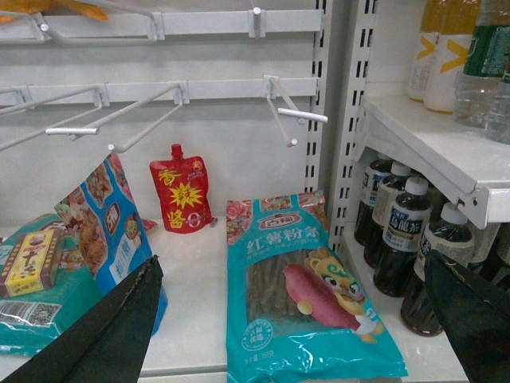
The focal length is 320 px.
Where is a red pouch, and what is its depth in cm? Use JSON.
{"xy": [181, 181], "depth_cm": 59.1}
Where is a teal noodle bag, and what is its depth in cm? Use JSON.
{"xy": [304, 322], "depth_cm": 39.2}
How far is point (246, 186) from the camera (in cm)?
66.2
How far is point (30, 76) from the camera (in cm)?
51.9
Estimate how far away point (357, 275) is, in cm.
61.9
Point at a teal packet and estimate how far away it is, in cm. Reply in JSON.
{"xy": [34, 318], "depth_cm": 38.6}
